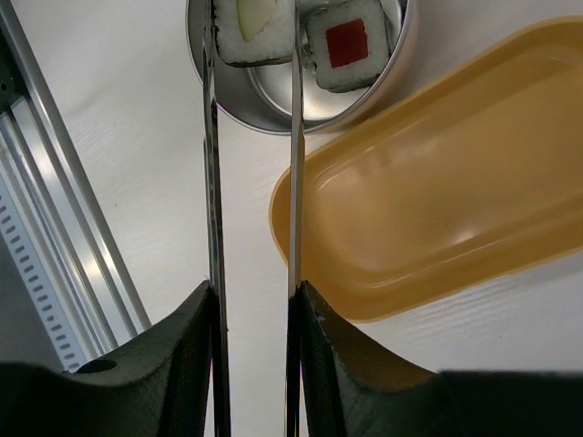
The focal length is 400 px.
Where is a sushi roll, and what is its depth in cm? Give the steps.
Pixel: (346, 33)
Endpoints: (311, 52), (387, 36)
Apparent span = √((387 - 311)² + (52 - 36)²) = 78 px
Actual span ≈ 4.1 cm
Distance from the camera = focal length · actual span / apparent span = 400 · 4.1 / 78 = 21.0 cm
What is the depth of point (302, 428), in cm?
31.5
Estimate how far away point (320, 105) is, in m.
0.249
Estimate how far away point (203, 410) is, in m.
0.111
